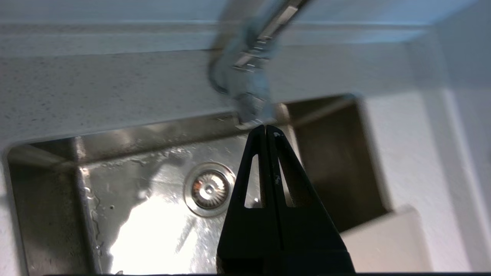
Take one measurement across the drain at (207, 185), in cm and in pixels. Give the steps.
Real size: about 11.3 cm
Edges: (200, 215), (214, 163)
Size in the image = sqrt((214 - 200)^2 + (215 - 163)^2) = 54 px
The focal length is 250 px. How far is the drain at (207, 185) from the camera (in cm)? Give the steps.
Distance = focal length * real size / size in the image = 250 * 11.3 / 54 = 52.3 cm
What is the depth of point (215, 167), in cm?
54.4
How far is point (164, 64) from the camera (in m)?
0.32
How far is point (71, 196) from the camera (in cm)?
39.5
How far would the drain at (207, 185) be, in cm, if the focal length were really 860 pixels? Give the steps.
Distance = focal length * real size / size in the image = 860 * 11.3 / 54 = 180.0 cm
